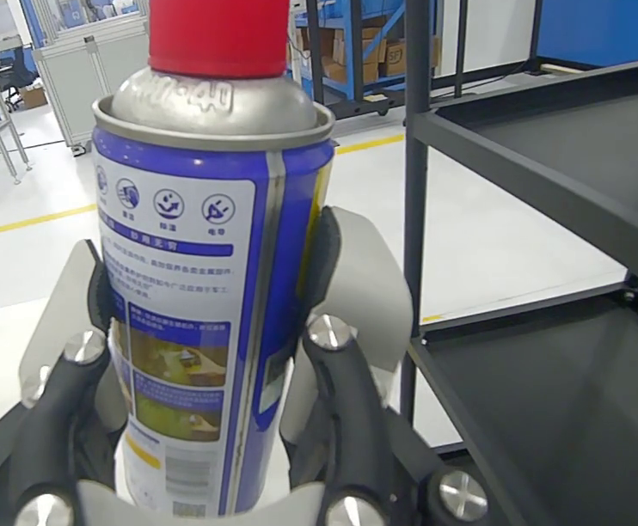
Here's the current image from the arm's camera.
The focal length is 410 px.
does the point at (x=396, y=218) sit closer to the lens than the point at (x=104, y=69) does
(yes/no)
yes
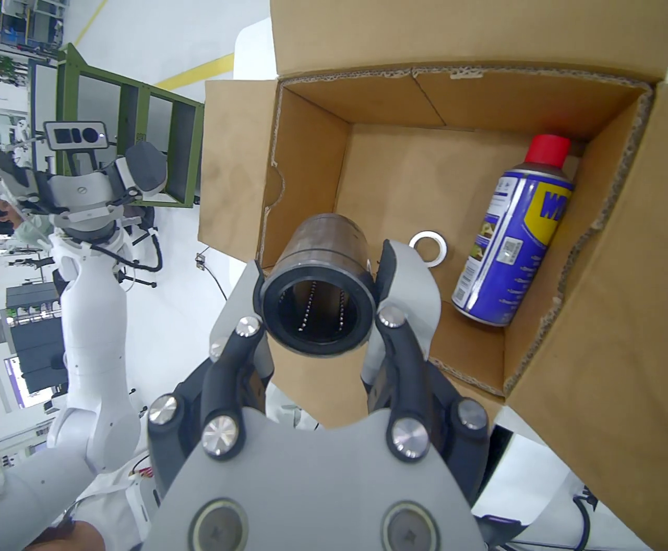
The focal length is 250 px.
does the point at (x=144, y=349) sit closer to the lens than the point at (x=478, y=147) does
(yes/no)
no
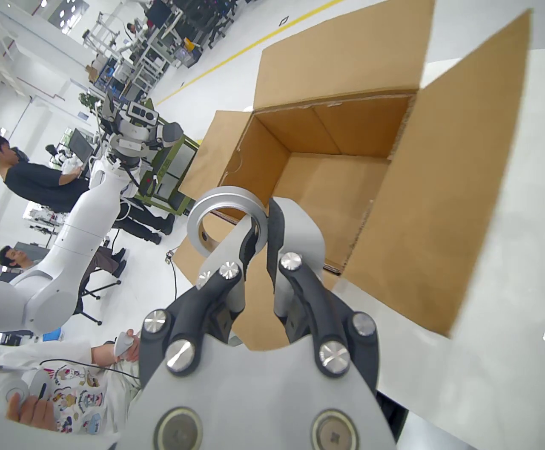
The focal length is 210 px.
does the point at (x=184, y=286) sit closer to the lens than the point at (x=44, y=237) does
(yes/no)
yes
